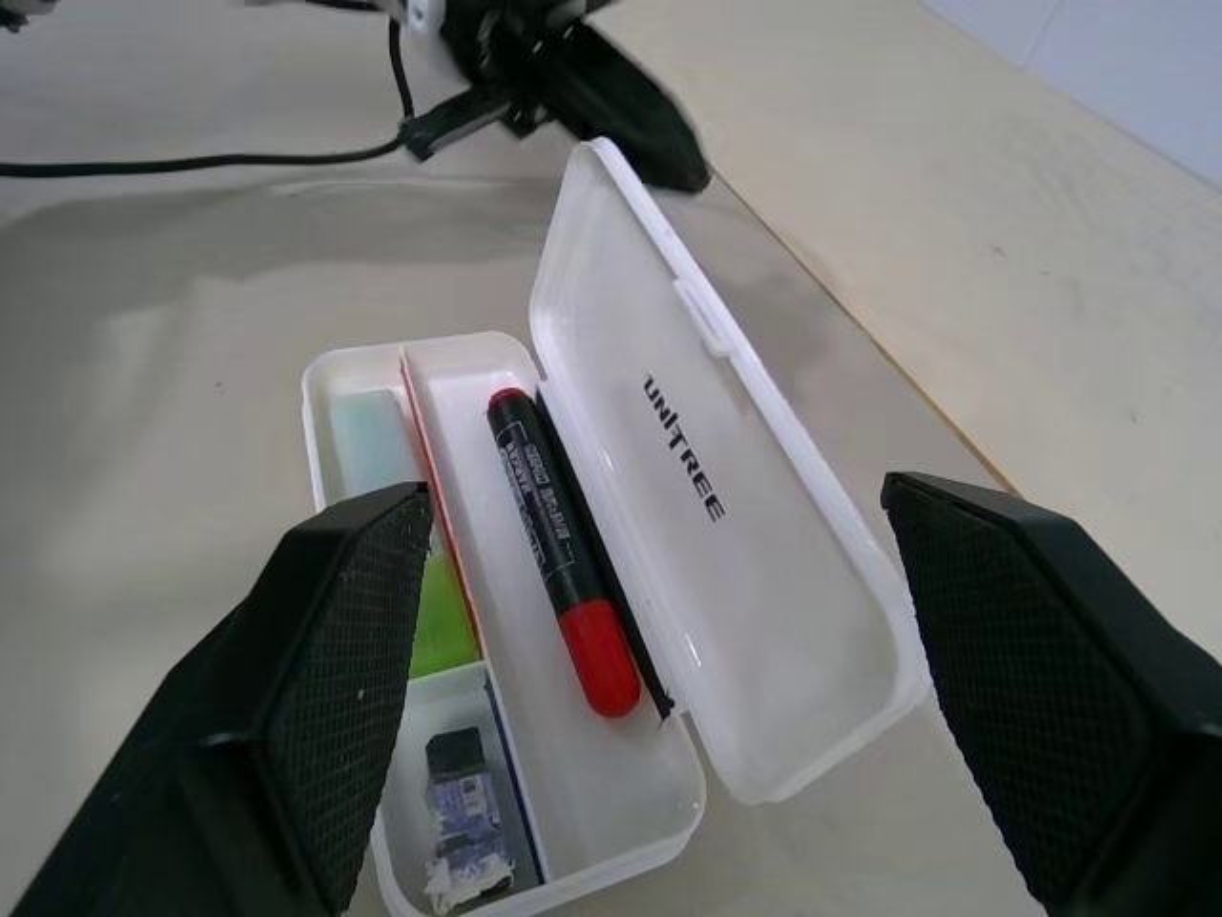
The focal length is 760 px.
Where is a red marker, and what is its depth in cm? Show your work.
Pixel: (560, 574)
Endpoints: (537, 562), (589, 543)
Apparent size = sqrt((589 - 537)^2 + (562 - 543)^2) = 55 px
True size ≈ 1.7 cm
Distance from the camera = focal length * true size / apparent size = 760 * 1.7 / 55 = 23.5 cm
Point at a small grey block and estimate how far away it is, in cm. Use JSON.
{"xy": [459, 774], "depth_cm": 18.5}
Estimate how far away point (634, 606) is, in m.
0.219
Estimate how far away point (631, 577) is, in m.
0.222
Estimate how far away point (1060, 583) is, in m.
0.067
